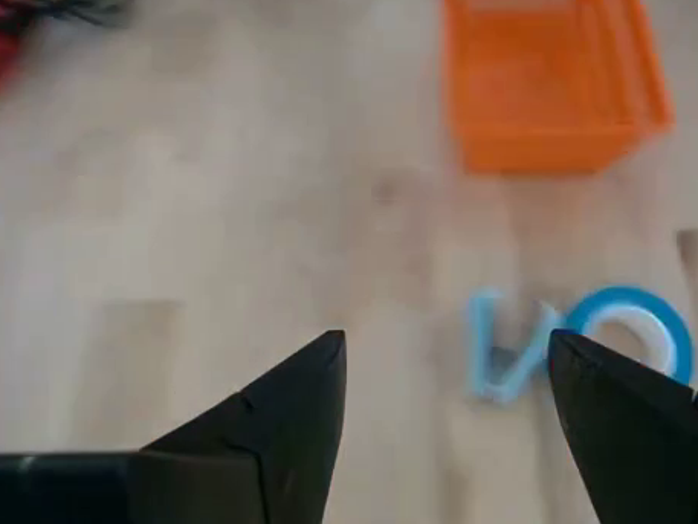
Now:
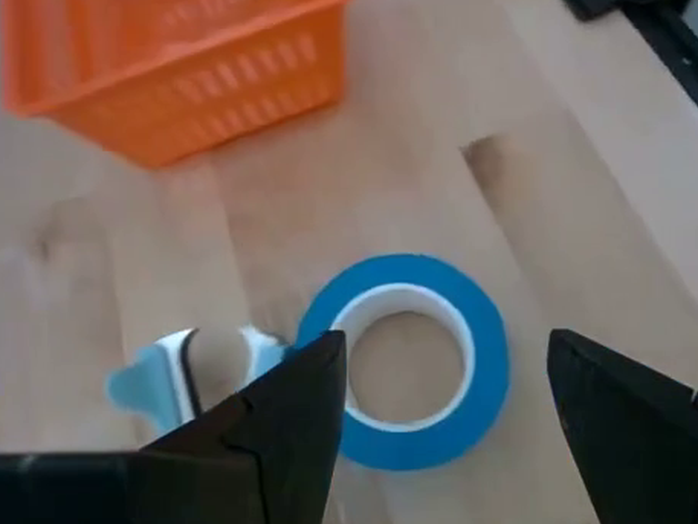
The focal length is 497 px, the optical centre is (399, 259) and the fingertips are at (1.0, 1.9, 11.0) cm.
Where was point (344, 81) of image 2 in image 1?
[611, 162]
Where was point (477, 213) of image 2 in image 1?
[677, 276]
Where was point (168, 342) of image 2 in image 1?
[490, 295]
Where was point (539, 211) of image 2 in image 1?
out of view
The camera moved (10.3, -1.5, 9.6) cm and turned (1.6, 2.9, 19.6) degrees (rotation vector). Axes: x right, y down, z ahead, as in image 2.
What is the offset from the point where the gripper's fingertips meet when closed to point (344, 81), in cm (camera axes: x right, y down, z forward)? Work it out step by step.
Same point in image 1: (611, 162)
Lens distortion: small
With the camera's turn undone = (611, 162) rotated by (-1.6, -2.9, -19.6) degrees = (540, 118)
Shift in x = 540 - 344 = 196 px
Pixels from centre = 540 - 399 = 141 px
Depth = (focal length · move right - pixels from centre · move ahead) / shift = (497 · 10.3 - 141 · 9.6) / 196 = (5119.1 - 1353.6) / 196 = 3765.5 / 196 = 19.2 cm
Right of the camera = (x - centre x) · depth / focal length = (344 - 399) · 19.2 / 497 = -2.1 cm
Down from the camera = (y - centre y) · depth / focal length = (81 - 259) · 19.2 / 497 = -6.9 cm
From the fingertips = (right, down, depth) - fingertips = (-2.1, -6.9, 19.2) - (1.0, 1.9, 11.0) = (-3.1, -8.8, 8.2) cm
If I closed now, would that point be between the fingertips? no
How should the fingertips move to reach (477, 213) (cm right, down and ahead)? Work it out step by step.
Same point in image 1: (677, 276)
Lens distortion: small
With the camera's turn undone = (677, 276) rotated by (-1.6, -2.9, -19.6) degrees = (637, 201)
Shift in x = 637 - 477 = 160 px
Pixels from centre = 637 - 399 = 238 px
Depth = (focal length · move right - pixels from centre · move ahead) / shift = (497 · 10.3 - 238 · 9.6) / 160 = (5119.1 - 2284.8) / 160 = 2834.3 / 160 = 17.7 cm
Right of the camera = (x - centre x) · depth / focal length = (477 - 399) · 17.7 / 497 = 2.8 cm
Down from the camera = (y - centre y) · depth / focal length = (213 - 259) · 17.7 / 497 = -1.6 cm
From the fingertips = (right, down, depth) - fingertips = (2.8, -1.6, 17.7) - (1.0, 1.9, 11.0) = (1.8, -3.5, 6.7) cm
If I closed now, would that point be between the fingertips? no
